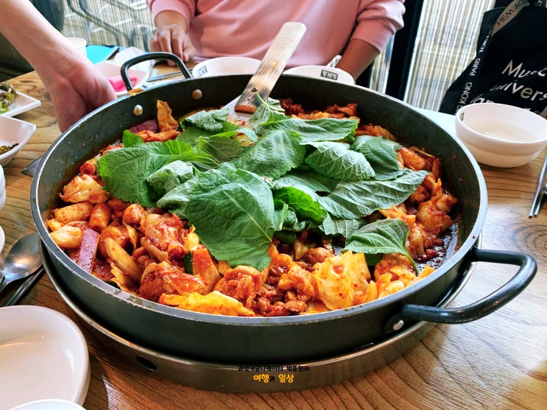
Which one is more distant from the lens: the pan handle seen at (483, 302) or the white ceramic bowl seen at (322, 73)?
white ceramic bowl

How much length does the pan handle seen at (483, 302) have? Report lengths in centimetres. Digits only.
12.2

Camera distance of the wooden spatula seen at (267, 71)? Report lengths in centimetres. Digits only.
75.0

